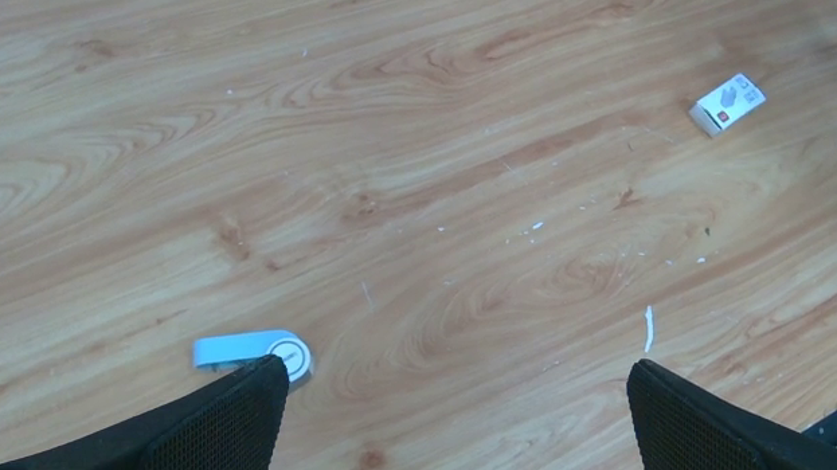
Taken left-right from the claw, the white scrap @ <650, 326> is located 13 cm to the right.
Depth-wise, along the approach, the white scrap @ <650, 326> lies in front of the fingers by 16 cm.
